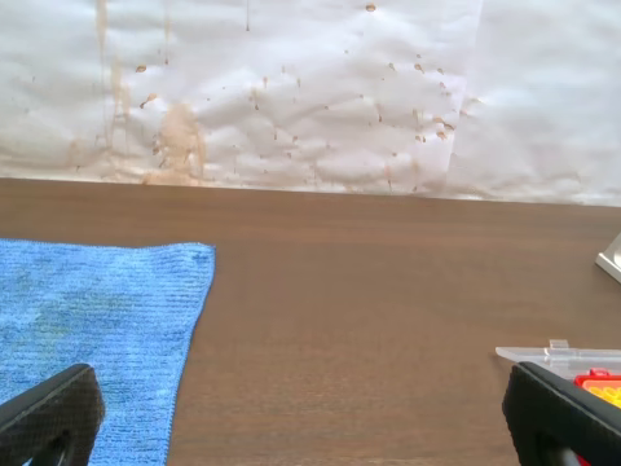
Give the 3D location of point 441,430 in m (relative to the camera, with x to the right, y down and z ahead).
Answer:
(0.090, 0.136, 0.291)

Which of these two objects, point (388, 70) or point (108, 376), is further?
point (388, 70)

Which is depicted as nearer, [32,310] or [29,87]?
[32,310]

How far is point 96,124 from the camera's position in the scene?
0.57 m

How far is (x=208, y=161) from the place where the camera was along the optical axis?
604 millimetres

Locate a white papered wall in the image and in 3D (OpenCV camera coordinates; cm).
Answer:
[302, 89], at (-1.2, -19.4, 57.1)

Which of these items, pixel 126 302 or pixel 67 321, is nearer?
pixel 67 321

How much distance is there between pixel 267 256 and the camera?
1.521 feet

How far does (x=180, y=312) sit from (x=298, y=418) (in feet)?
0.47

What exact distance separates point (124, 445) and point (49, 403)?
0.21m

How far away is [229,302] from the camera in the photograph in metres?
0.39

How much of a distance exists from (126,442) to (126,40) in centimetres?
47.8

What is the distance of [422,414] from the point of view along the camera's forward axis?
30.2 centimetres

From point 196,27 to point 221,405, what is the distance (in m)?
0.46

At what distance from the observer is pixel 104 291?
380 millimetres

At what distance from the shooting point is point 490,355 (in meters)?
0.36

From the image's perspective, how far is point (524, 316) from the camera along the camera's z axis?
1.352 feet

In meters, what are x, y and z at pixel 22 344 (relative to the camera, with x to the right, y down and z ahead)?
(-0.225, 0.087, 0.315)
